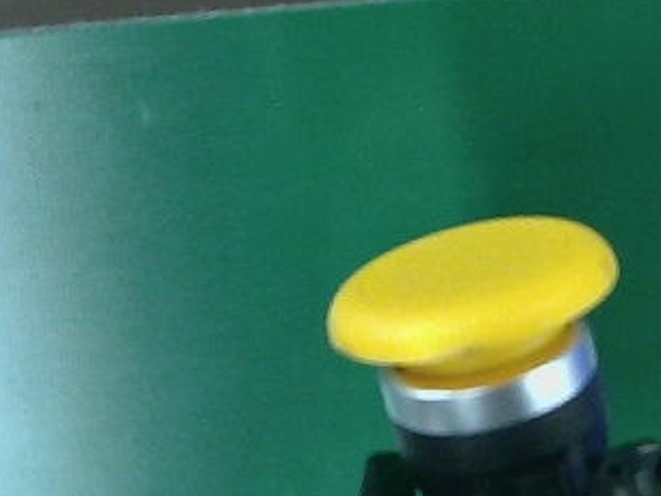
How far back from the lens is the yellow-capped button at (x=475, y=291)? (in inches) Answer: roughly 5 in
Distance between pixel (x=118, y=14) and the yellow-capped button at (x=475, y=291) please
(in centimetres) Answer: roughly 16 cm
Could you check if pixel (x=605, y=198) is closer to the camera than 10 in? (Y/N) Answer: Y
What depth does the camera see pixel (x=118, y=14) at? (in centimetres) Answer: roughly 26 cm
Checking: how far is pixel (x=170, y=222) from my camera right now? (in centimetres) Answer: roughly 21 cm
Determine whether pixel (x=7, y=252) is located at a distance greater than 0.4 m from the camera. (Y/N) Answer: N
